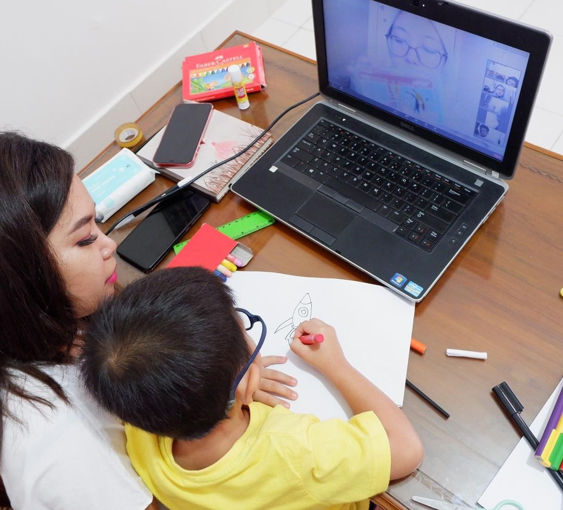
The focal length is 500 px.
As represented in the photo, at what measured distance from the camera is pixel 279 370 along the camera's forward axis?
2.36 ft

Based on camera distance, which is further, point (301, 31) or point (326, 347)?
point (301, 31)

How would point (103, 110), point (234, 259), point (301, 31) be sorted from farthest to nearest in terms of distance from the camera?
point (301, 31), point (103, 110), point (234, 259)

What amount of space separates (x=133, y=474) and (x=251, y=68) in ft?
2.66

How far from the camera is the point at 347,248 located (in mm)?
787

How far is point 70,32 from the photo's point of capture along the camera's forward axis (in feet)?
5.17

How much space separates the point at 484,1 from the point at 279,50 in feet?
4.49

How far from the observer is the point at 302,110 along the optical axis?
1005 millimetres

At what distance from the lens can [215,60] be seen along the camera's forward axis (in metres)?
1.11

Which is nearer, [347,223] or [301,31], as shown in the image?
[347,223]

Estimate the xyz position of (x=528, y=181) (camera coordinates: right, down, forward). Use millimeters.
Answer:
(408, -121, 825)

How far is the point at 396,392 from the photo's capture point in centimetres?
67

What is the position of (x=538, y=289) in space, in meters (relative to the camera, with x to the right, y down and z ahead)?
(0.37, 0.05, 0.72)

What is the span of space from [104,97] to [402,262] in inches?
56.5

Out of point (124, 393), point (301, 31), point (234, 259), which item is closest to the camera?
point (124, 393)

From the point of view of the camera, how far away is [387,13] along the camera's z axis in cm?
72

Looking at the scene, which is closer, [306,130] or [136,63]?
[306,130]

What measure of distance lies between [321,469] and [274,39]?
2012 millimetres

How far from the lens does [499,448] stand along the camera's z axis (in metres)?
0.61

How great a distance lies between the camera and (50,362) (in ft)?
2.18

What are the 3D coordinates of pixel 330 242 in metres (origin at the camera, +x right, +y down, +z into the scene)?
(0.08, -0.02, 0.80)

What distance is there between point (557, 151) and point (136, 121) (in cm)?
132

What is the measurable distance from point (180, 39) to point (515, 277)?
1688 mm
